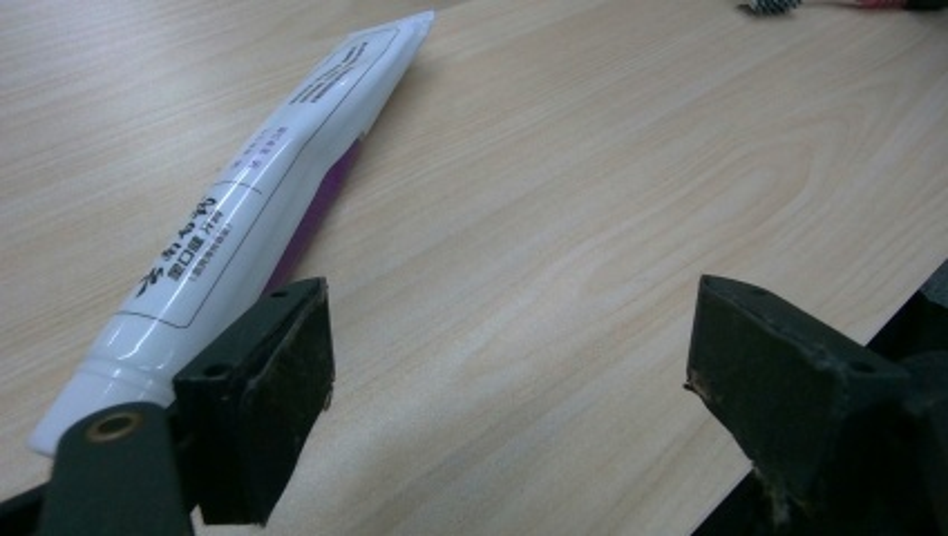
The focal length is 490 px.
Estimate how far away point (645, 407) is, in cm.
13.7
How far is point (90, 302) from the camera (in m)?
0.145
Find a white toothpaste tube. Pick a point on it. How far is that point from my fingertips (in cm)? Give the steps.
Where the fingertips would meet: at (515, 300), depth ≈ 11.4 cm
White toothpaste tube: at (224, 262), depth ≈ 12.5 cm
Forward = object depth − fingertip depth = 12.5 − 11.4 = 1.1 cm
Right of the fingertips ≈ -7.4 cm
Down from the fingertips ≈ -0.9 cm
Distance = √(forward² + right² + down²) = √(1.1² + (-7.4)² + (-0.9)²) = 7.5 cm
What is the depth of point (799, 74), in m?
0.233
